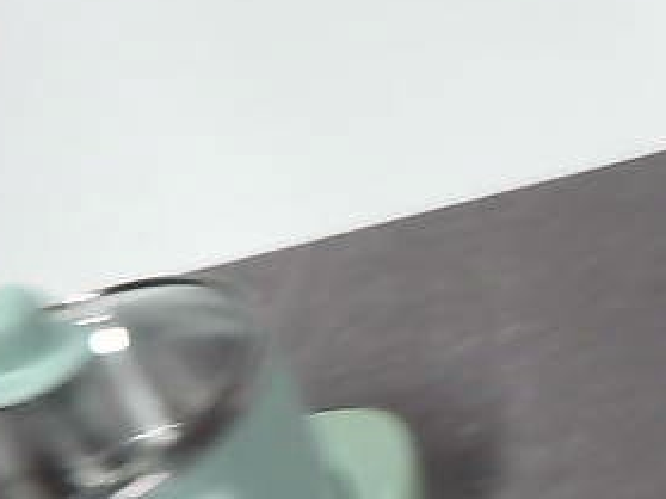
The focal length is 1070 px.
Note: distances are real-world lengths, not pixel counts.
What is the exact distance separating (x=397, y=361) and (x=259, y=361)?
254 millimetres

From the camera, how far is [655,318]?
0.564 meters

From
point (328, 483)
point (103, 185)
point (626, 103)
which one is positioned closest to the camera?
point (328, 483)

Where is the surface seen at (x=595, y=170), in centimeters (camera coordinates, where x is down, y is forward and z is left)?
(-5.7, 75.1, -18.4)

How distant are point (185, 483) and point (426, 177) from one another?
47.4 centimetres

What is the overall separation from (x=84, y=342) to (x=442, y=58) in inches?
16.82

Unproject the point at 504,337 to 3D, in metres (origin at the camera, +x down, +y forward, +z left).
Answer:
(0.050, 0.603, -0.097)

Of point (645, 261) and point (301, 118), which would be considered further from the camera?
point (301, 118)

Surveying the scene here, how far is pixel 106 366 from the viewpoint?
419 mm

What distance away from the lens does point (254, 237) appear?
0.841m

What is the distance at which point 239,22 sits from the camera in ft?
2.519

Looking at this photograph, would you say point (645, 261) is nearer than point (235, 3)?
Yes

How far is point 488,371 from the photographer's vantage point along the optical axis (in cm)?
58.0

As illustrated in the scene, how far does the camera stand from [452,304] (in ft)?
2.160

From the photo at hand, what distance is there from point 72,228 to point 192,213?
9.6cm

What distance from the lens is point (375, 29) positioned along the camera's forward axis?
0.750 metres

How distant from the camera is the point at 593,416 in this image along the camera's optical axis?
0.511m

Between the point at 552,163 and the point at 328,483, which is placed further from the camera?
the point at 552,163

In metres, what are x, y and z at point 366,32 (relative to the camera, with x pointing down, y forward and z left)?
(-0.146, 0.752, -0.024)

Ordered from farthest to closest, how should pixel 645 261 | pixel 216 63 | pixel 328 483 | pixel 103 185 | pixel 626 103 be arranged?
1. pixel 103 185
2. pixel 216 63
3. pixel 626 103
4. pixel 645 261
5. pixel 328 483

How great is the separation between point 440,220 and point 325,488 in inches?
15.29

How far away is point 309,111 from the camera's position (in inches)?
30.94

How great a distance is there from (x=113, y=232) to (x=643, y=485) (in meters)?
0.520
